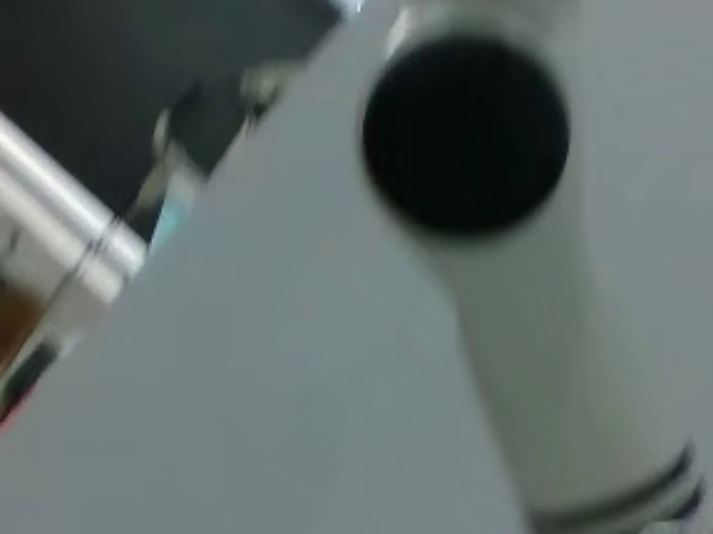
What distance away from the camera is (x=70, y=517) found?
765 mm

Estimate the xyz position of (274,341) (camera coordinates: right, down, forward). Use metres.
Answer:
(-0.042, 0.038, 0.762)

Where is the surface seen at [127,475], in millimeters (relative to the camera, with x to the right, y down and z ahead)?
(-118, 107, 764)

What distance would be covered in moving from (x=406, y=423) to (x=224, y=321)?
0.106 meters

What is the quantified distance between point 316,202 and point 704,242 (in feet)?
0.630

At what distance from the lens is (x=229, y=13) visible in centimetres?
225.1

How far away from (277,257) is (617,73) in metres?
0.191

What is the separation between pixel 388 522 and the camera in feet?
2.454

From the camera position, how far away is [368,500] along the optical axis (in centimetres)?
75.0

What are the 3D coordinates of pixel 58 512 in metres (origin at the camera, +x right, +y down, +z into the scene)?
(-0.154, 0.127, 0.766)

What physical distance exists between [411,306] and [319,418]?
7.3 cm

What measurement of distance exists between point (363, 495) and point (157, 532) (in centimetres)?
10.8

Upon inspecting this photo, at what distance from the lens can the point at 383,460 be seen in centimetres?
75.1

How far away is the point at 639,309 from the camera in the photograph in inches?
29.41

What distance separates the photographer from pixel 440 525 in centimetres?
74.5

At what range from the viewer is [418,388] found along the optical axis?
752mm

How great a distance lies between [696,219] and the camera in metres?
0.747

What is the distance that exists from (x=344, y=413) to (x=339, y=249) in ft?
0.272
